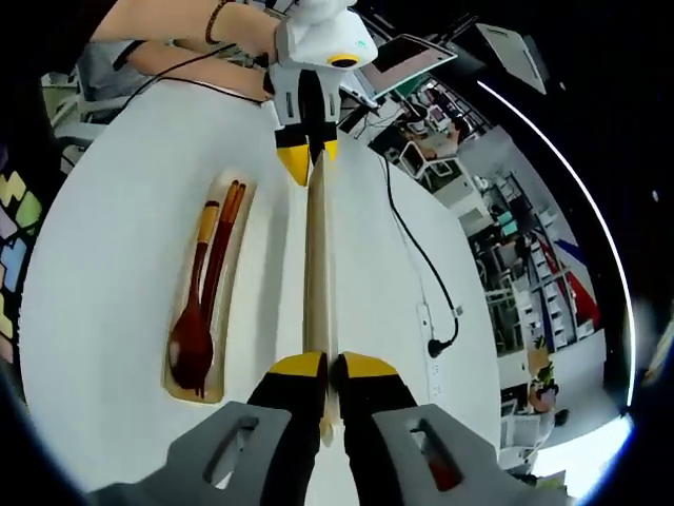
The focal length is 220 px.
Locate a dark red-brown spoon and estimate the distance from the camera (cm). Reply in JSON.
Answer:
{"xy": [193, 335], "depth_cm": 14.3}

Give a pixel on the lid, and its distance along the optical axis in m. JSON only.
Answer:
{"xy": [316, 265], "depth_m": 0.163}

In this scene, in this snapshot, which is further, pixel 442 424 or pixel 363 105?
pixel 363 105

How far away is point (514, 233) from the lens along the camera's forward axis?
2.667m

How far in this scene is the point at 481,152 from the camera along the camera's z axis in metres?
3.968

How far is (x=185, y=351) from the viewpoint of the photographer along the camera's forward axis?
0.134 m

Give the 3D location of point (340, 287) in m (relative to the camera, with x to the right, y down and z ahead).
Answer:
(0.009, 0.045, 0.288)

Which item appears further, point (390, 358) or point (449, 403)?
point (449, 403)

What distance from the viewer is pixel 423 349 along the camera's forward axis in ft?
1.135

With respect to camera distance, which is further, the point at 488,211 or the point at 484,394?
the point at 488,211

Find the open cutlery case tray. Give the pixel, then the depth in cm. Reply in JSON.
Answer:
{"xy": [239, 242], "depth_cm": 22.1}

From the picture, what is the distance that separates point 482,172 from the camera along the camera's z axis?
3947mm

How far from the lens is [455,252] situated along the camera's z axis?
0.682 meters

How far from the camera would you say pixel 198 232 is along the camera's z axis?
19.7 cm

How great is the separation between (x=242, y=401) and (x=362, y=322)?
183mm

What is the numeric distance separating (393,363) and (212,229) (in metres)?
0.291

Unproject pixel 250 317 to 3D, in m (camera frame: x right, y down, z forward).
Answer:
(-0.081, 0.063, 0.197)

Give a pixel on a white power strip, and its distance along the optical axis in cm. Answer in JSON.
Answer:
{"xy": [427, 319], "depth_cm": 38.9}

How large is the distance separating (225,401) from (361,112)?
2.460 ft

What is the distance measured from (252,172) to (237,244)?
0.116 m

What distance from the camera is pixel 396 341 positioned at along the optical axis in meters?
0.311
